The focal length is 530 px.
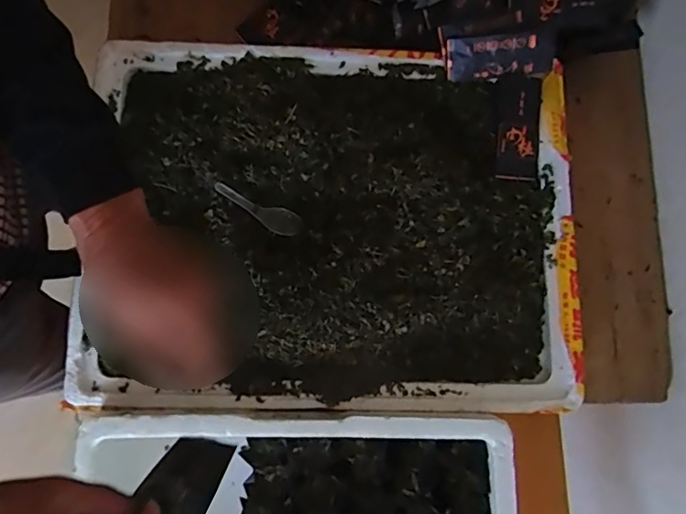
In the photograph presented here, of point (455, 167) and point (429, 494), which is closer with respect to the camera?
point (429, 494)

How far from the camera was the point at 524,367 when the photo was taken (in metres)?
0.660

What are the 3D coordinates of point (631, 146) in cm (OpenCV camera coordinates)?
(39.9, -15.4, 74.0)

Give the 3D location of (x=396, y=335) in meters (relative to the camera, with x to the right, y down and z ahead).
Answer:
(0.061, 0.091, 0.616)

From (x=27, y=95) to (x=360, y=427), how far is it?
436mm

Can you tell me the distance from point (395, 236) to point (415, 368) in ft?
0.522

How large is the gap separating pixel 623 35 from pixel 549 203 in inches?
9.77

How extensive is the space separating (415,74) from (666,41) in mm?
387

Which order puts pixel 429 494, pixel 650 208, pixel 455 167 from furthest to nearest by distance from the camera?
pixel 650 208, pixel 455 167, pixel 429 494

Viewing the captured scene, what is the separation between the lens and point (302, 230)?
25.12 inches

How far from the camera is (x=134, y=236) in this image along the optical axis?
365mm

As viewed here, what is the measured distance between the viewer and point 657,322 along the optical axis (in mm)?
708

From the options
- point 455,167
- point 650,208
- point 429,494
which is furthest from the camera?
point 650,208

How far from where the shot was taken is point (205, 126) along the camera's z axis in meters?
0.641

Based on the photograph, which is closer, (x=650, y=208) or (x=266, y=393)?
(x=266, y=393)

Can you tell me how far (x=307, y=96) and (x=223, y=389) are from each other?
0.367 meters

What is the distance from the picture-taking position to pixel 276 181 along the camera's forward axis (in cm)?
65.5

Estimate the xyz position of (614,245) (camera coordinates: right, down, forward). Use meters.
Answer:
(0.366, -0.016, 0.726)

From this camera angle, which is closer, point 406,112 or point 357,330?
point 357,330

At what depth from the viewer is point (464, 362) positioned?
2.118 feet

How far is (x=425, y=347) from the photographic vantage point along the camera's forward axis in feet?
2.105

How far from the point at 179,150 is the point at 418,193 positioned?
296 mm

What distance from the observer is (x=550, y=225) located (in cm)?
67.0
